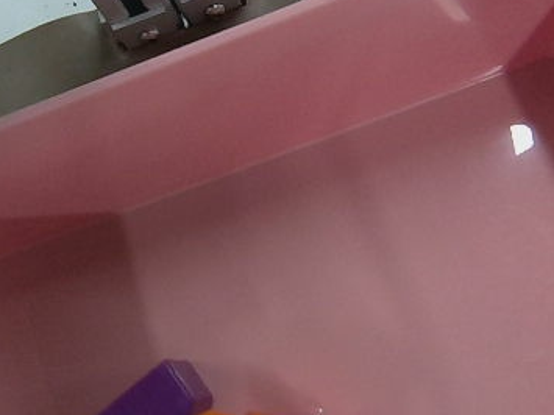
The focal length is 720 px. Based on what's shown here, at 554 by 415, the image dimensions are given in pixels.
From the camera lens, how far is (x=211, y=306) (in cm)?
31.1

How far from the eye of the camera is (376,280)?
304mm

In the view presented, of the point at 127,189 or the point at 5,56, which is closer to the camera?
the point at 127,189

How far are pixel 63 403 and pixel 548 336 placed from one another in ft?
0.66

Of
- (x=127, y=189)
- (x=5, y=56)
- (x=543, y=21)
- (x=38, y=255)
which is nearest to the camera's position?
(x=543, y=21)

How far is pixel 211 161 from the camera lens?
309 millimetres

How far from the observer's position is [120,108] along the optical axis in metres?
0.24

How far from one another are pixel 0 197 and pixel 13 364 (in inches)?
3.33

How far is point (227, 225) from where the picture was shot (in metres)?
0.32

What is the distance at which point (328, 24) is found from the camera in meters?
0.24

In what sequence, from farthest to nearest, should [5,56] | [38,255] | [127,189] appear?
[5,56]
[38,255]
[127,189]

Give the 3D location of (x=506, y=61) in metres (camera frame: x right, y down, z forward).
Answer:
(0.097, -0.062, 0.309)

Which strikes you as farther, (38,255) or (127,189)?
(38,255)

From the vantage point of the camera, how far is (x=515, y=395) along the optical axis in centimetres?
28.6

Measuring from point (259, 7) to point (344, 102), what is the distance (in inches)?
3.05

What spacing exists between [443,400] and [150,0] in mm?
208

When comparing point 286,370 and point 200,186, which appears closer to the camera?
point 286,370

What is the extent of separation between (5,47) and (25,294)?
128 mm

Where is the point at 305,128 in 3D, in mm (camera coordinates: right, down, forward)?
(12, -34, 307)

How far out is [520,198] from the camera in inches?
11.93

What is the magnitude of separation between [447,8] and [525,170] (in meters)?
0.09

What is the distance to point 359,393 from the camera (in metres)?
0.29

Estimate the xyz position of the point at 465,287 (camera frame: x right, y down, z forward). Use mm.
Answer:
(76, 32, 298)
